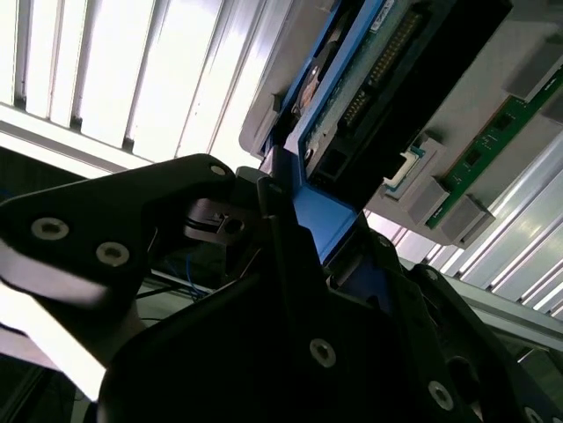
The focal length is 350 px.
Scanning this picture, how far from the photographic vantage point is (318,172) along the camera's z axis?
116 mm

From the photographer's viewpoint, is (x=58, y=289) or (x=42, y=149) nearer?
(x=58, y=289)

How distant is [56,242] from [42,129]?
254 millimetres

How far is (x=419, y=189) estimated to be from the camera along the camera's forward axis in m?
0.272

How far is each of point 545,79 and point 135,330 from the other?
0.263 metres

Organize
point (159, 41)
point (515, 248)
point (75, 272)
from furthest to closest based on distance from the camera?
point (515, 248), point (159, 41), point (75, 272)

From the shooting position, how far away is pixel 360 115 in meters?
0.105

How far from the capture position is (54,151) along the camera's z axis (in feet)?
0.896

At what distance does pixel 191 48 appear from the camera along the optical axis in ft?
0.766

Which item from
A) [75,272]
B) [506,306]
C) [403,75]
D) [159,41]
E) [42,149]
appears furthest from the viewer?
[506,306]

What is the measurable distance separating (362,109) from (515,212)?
261 mm

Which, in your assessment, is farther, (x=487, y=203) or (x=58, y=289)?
(x=487, y=203)

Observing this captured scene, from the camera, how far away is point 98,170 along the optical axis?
28.1 cm

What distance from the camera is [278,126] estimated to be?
0.236 m

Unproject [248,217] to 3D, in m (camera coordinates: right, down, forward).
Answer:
(-0.010, 0.002, 0.109)

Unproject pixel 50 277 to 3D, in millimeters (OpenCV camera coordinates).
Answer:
(-41, 12, 62)

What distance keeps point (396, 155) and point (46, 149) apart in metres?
0.277

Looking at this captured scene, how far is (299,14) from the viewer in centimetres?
21.7

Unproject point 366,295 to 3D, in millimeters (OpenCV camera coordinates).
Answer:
(26, 26, 104)

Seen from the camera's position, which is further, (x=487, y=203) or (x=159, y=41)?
(x=487, y=203)

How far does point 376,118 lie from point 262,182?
42mm

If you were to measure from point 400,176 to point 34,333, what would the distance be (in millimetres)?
242

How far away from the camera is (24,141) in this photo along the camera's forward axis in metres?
0.268
